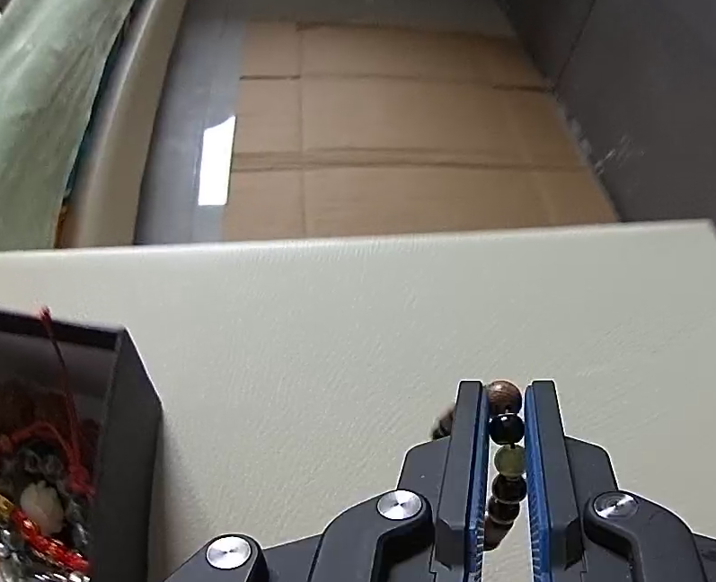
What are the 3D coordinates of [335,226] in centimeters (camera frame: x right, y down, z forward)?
(-3.6, -9.8, 85.4)

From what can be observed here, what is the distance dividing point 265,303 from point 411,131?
2.707 feet

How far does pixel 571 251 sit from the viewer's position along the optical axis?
27.8 cm

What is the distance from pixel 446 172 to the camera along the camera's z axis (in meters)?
0.94

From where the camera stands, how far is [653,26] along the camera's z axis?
75.9 centimetres

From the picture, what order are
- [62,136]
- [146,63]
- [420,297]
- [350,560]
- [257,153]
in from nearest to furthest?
[350,560] → [420,297] → [62,136] → [146,63] → [257,153]

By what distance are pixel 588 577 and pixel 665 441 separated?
0.19 m

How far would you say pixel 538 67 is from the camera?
1.17 meters

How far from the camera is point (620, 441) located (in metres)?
0.22

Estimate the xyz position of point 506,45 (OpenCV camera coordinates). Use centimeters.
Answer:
(34.4, -60.8, 123.4)

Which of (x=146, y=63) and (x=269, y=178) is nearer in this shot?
(x=146, y=63)

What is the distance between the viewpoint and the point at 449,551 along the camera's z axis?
7.2cm

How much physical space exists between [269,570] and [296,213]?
0.81 meters

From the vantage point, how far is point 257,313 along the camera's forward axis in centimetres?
24.3

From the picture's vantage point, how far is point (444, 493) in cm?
8.3

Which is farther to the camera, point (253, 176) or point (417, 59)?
point (417, 59)

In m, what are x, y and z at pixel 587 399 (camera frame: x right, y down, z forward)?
(0.101, 0.050, 0.230)

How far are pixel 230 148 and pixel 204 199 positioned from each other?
0.13 meters

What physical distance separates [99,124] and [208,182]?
334 mm

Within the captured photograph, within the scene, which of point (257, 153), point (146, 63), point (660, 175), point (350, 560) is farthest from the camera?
point (257, 153)

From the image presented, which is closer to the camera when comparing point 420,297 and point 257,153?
point 420,297

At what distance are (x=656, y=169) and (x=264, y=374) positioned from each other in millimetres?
817

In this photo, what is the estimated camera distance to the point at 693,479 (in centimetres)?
20.8
